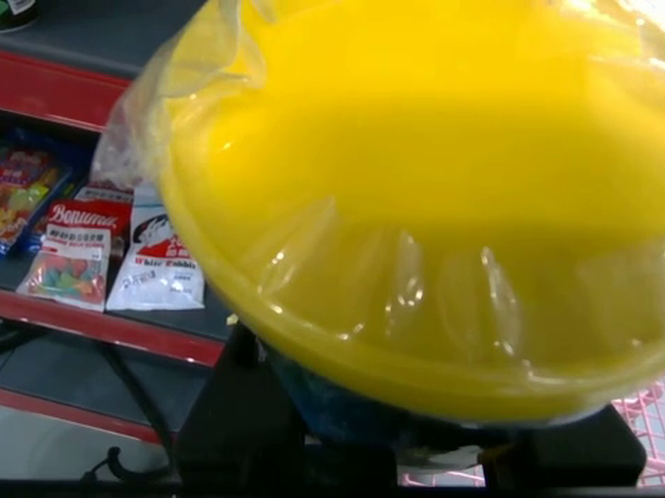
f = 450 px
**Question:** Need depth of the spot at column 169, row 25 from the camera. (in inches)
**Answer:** 14.2 in

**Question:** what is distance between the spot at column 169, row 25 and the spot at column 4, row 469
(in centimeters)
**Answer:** 103.8 cm

